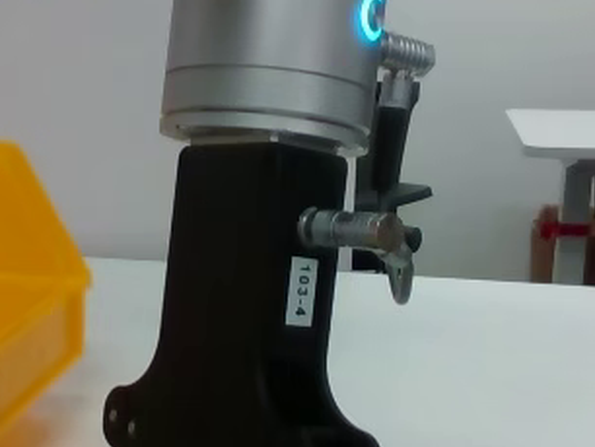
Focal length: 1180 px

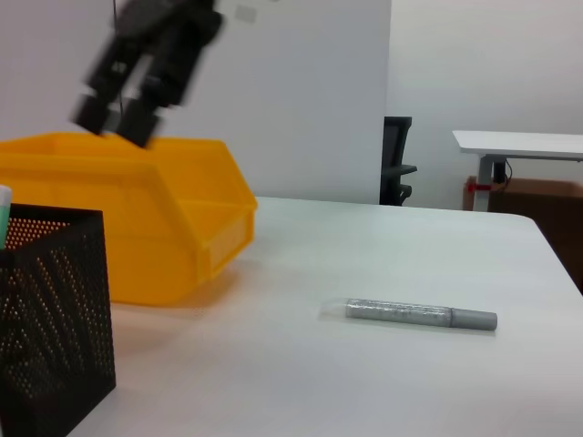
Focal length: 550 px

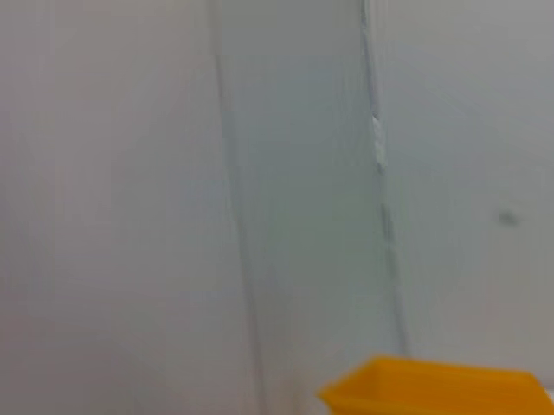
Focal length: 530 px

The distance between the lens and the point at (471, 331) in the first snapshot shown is 68 cm.
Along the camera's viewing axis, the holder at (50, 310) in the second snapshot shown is 27 cm out.
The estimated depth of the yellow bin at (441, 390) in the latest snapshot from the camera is 61 cm.
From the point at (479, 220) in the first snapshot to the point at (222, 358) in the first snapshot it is 256 cm.
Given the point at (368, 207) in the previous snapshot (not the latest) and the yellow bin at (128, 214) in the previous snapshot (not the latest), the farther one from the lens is the point at (368, 207) in the previous snapshot (not the latest).
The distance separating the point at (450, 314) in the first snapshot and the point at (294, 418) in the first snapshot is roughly 42 cm.
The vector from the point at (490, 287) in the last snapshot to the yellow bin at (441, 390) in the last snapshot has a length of 32 cm.
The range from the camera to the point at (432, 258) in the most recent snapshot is 93 cm.
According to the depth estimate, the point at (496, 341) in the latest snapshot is 88 cm from the camera.
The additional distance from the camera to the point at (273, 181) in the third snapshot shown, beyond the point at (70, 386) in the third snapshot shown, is 25 cm.
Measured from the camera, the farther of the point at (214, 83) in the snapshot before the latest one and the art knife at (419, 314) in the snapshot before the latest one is the point at (214, 83) in the snapshot before the latest one.
